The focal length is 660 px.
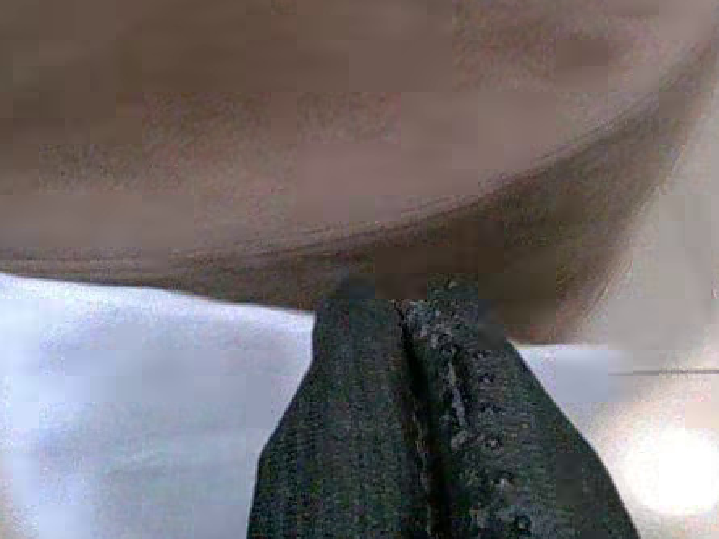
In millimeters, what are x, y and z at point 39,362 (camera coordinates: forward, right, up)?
(283, -140, -41)

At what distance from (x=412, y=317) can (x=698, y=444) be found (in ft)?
1.91

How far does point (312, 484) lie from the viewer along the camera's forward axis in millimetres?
60

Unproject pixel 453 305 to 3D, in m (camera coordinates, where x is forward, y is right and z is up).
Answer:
(0.083, 0.012, -0.005)

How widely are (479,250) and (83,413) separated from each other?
0.20 metres

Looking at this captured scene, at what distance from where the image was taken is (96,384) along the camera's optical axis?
27.4cm

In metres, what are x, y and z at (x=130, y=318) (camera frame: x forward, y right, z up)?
(0.279, -0.099, -0.021)

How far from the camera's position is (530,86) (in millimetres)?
304

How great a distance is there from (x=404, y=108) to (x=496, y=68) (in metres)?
0.05

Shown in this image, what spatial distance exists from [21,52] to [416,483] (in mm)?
343

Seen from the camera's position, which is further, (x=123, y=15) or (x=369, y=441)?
(x=123, y=15)

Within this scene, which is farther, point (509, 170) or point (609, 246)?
point (609, 246)

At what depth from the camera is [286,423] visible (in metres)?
0.07

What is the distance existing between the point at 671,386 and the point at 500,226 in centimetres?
37.5

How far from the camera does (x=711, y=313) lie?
25.07 inches

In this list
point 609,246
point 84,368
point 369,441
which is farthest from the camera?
point 609,246

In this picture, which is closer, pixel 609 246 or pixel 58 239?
pixel 58 239

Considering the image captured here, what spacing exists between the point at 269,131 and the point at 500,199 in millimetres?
112

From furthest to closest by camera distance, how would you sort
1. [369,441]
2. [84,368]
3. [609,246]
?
[609,246] > [84,368] > [369,441]

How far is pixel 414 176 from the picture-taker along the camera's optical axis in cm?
29.8

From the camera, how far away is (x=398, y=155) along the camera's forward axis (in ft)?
0.97

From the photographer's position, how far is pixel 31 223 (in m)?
0.30

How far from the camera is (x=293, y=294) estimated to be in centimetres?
31.8
